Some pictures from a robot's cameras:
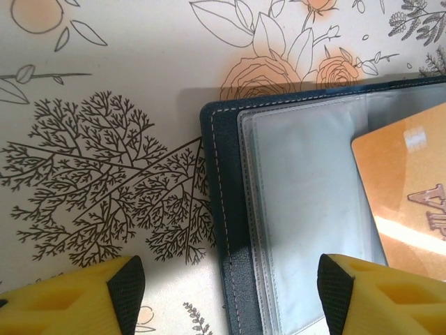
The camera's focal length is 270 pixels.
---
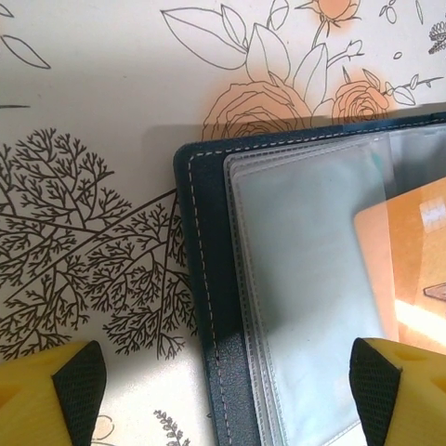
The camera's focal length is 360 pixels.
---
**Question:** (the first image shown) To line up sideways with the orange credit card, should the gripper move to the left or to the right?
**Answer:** Right.

